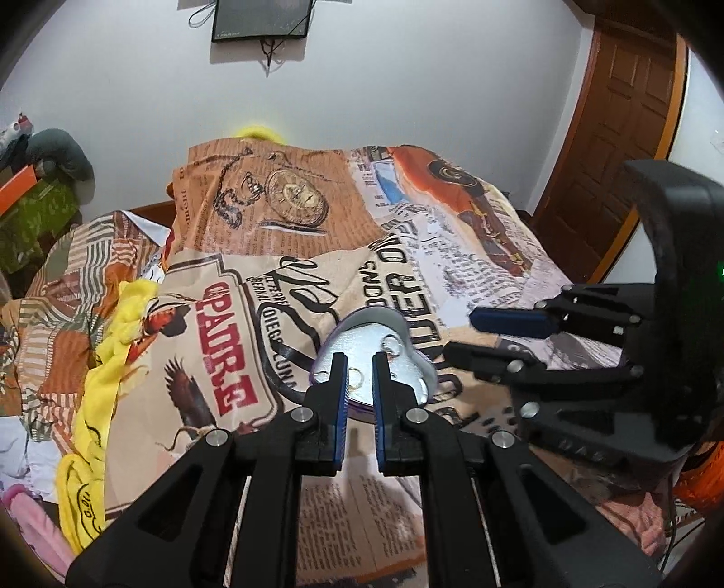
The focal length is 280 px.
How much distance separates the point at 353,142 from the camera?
4.154 feet

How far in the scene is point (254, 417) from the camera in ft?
0.601

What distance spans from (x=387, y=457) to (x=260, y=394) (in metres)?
0.161

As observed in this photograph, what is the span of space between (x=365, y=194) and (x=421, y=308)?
398 mm

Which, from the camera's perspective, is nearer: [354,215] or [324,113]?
[354,215]

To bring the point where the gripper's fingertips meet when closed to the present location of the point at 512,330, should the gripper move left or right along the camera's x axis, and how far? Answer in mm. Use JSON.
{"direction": "right", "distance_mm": 92}

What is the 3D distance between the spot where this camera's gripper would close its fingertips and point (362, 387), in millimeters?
86

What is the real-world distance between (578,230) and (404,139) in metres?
1.387

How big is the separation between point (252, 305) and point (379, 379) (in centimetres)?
18.9

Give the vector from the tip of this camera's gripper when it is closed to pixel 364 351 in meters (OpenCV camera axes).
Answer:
(0.001, 0.016, 0.099)

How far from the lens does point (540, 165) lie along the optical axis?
66.78 inches

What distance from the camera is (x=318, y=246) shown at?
18.14 inches

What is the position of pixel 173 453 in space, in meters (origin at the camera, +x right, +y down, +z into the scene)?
(-0.154, 0.132, 0.159)

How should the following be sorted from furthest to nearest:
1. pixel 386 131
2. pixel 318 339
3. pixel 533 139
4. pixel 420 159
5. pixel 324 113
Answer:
pixel 533 139 → pixel 386 131 → pixel 324 113 → pixel 420 159 → pixel 318 339

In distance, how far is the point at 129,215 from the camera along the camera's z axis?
0.553 metres

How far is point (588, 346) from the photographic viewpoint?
0.930 feet

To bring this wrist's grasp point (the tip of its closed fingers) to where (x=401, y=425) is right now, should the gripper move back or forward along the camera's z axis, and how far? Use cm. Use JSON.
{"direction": "back", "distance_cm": 5.4}

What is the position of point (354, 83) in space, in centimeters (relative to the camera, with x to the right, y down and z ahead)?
(-3.9, -97.1, 103.6)

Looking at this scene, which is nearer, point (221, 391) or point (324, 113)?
point (221, 391)

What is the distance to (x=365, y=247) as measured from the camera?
1.457 feet

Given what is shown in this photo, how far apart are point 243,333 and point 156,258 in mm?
434

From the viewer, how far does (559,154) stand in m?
1.528

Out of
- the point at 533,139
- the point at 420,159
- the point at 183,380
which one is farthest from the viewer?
the point at 533,139

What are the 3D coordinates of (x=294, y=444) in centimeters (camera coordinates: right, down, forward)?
(-1.9, 4.3, 6.8)

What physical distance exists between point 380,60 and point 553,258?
5.946ft

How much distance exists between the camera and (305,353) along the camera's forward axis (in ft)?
0.770

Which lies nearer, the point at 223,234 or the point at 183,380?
the point at 183,380
